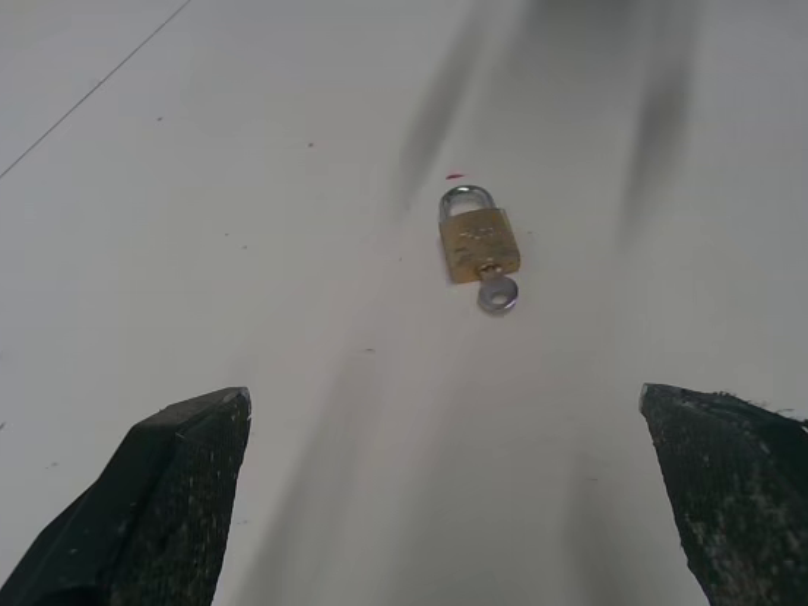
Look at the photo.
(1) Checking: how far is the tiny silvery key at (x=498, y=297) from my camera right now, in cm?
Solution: about 18.2 cm
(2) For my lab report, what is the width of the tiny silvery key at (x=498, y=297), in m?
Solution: about 0.013 m
